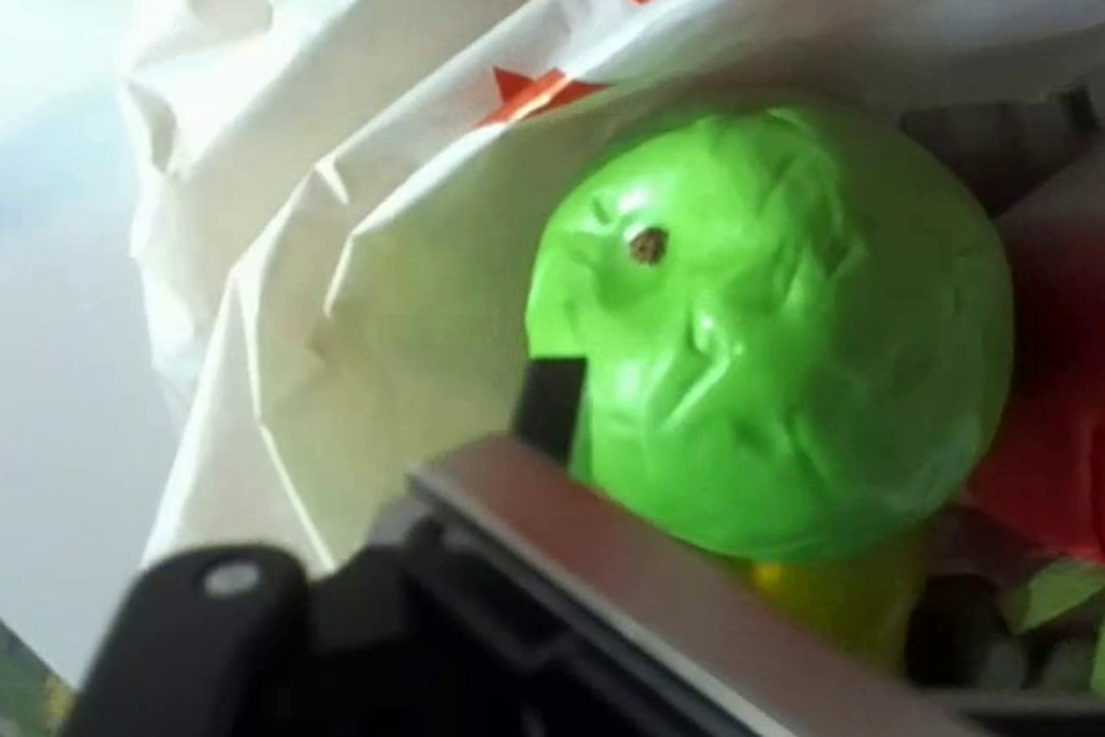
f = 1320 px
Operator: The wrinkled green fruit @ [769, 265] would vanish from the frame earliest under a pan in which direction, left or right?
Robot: Left.
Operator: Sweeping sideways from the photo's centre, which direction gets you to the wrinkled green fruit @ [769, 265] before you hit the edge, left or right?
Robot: Right.
